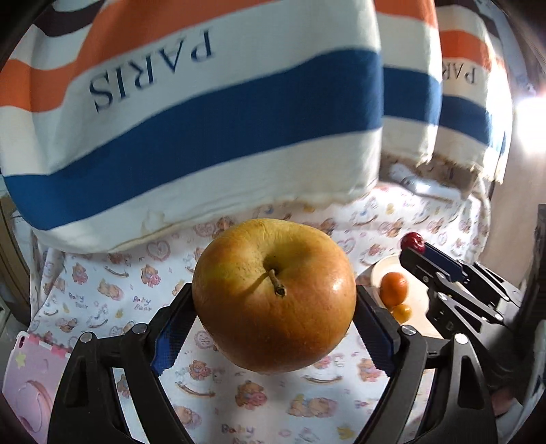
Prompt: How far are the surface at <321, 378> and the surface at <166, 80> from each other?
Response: 32 centimeters

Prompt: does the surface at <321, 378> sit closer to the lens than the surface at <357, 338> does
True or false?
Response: true

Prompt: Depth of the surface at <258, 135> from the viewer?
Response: 15 centimeters

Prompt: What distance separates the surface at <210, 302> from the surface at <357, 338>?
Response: 21 centimeters

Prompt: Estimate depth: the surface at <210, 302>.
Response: 8 centimeters

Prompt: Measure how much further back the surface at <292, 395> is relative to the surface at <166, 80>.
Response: 3 centimeters

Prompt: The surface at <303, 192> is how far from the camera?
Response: 15 centimeters

